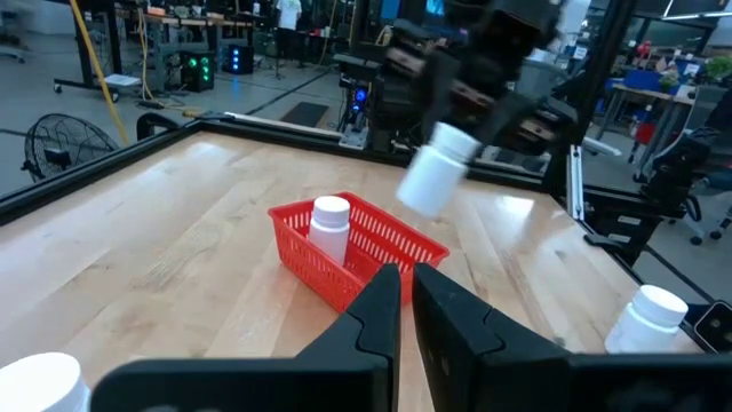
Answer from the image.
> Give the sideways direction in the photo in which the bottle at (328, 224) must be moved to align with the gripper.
right
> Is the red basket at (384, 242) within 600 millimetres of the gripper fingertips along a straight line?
yep
